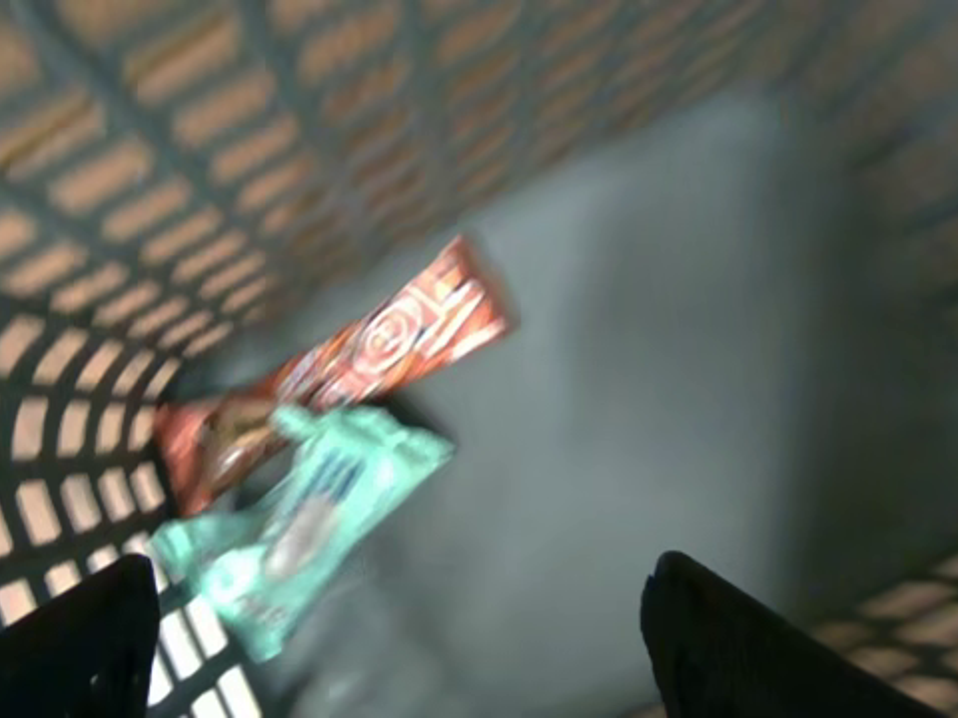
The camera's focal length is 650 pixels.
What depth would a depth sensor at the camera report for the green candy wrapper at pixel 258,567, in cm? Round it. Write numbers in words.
Twenty-seven centimetres
